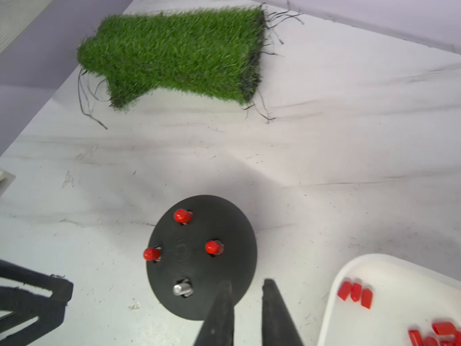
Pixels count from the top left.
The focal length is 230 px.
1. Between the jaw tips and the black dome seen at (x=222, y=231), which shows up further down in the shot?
the jaw tips
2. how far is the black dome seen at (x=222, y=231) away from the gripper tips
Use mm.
122 mm
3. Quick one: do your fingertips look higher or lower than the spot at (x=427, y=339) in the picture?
higher
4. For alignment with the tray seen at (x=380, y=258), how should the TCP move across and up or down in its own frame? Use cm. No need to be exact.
right 13 cm / down 9 cm
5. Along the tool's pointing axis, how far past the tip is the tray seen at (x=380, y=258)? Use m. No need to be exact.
0.10 m
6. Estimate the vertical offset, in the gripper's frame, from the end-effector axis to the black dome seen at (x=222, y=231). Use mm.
down 62 mm
